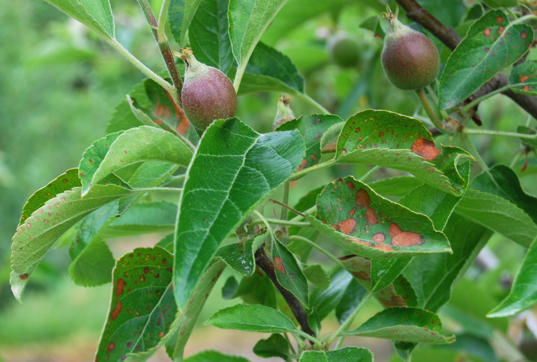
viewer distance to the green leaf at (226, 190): 24 centimeters.
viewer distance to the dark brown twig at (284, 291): 30 centimeters.
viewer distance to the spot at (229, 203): 23 centimeters.
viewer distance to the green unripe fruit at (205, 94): 26 centimeters.
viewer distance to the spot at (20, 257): 27 centimeters.
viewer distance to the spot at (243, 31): 29 centimeters.
